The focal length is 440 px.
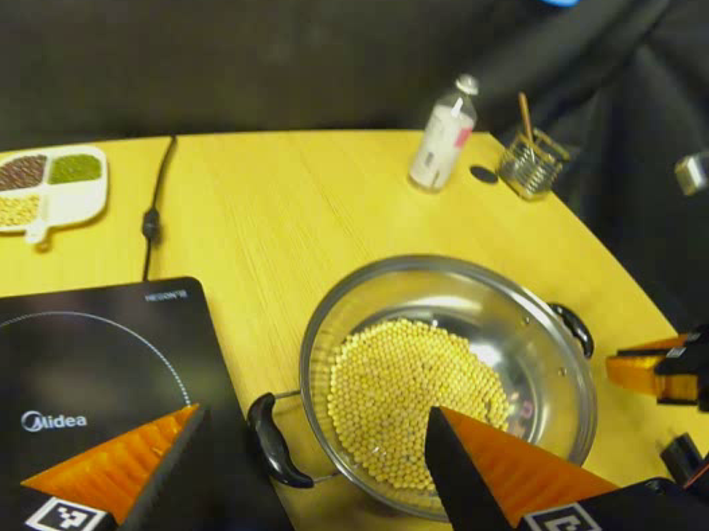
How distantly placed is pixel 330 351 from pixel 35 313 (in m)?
0.228

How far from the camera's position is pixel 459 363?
0.369 metres

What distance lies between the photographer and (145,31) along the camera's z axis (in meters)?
0.389

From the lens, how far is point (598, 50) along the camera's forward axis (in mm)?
671

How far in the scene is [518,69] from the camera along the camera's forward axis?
65.1 cm

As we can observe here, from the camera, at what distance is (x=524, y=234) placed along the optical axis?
57.6 centimetres

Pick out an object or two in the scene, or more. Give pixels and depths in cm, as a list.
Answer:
- black induction cooktop (53, 375): 22.6 cm
- steel pot (524, 336): 37.0 cm

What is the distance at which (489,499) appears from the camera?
8.8cm

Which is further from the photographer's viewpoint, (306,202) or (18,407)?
(306,202)

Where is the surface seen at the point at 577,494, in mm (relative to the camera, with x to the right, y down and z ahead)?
(57, 66, 83)

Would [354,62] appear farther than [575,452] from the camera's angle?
Yes

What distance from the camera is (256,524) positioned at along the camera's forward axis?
0.690ft

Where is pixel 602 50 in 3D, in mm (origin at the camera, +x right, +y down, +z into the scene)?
(524, -486, 674)

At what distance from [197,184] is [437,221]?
302 millimetres

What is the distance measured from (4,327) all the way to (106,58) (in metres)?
0.375

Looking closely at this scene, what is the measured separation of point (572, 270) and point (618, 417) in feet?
0.802

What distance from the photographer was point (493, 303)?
0.379 metres

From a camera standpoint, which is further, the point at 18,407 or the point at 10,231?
the point at 10,231
